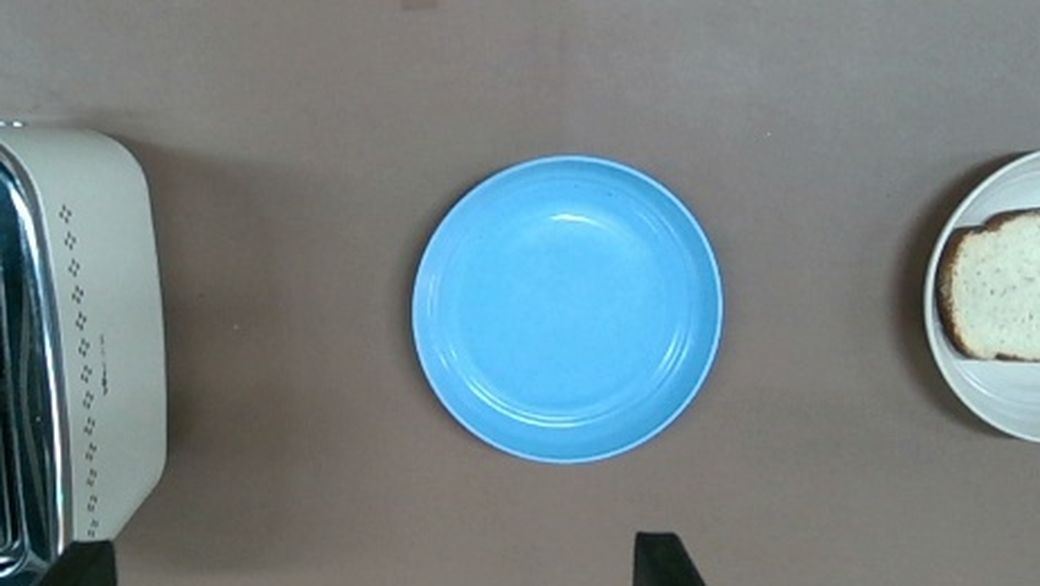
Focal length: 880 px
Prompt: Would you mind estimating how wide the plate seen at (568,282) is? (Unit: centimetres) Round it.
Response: 20 centimetres

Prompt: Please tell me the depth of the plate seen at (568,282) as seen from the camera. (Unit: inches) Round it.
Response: 22 inches

